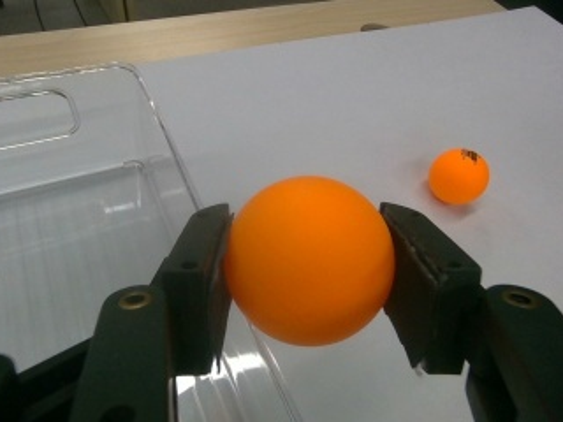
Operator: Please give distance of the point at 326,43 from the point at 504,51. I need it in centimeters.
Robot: 21.8 centimeters or so.
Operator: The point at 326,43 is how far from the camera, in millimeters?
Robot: Roughly 389 millimeters.
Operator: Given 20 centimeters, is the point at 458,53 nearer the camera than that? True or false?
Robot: False.
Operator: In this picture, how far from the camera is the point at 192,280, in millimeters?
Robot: That's 66 millimeters.
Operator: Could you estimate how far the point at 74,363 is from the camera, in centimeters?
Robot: Roughly 6.1 centimeters.
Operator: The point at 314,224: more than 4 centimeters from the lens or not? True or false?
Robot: True.
